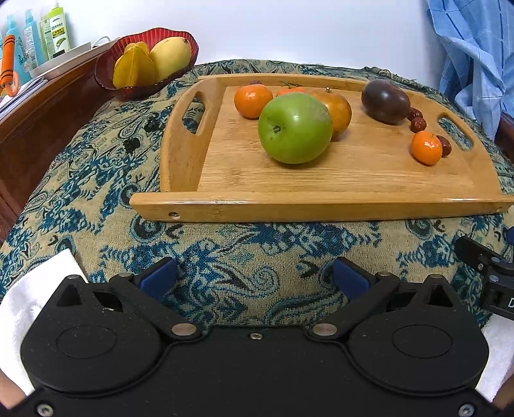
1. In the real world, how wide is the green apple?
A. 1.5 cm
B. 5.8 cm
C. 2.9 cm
B
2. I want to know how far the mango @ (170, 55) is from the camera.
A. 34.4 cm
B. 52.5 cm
A
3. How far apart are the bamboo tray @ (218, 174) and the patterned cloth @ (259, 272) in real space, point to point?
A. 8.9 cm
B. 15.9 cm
A
